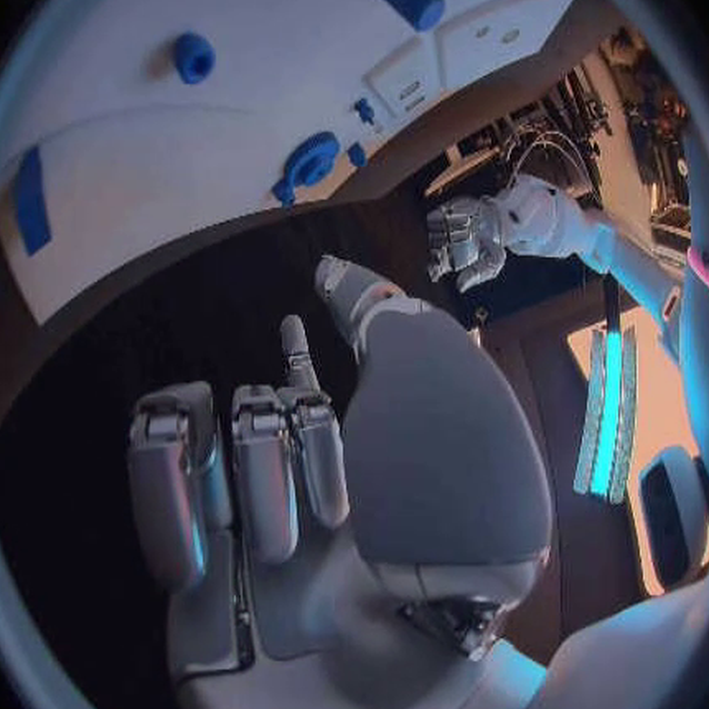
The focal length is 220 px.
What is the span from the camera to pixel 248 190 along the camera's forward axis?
0.176 metres

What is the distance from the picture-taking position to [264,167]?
0.162m

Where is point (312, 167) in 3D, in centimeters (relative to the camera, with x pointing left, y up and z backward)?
(4.1, 14.8, -18.9)

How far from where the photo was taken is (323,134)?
17.1 cm

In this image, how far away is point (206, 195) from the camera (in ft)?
0.445

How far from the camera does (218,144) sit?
0.102 metres

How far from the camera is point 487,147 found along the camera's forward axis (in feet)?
3.598

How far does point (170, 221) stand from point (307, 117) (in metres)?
0.125

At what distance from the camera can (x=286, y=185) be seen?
0.659 ft

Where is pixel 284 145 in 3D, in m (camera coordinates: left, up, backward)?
(0.060, 0.144, -0.154)

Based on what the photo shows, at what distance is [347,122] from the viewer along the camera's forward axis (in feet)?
0.581

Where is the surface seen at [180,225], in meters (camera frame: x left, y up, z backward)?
(0.141, 0.085, -0.136)

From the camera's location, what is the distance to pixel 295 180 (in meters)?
0.198
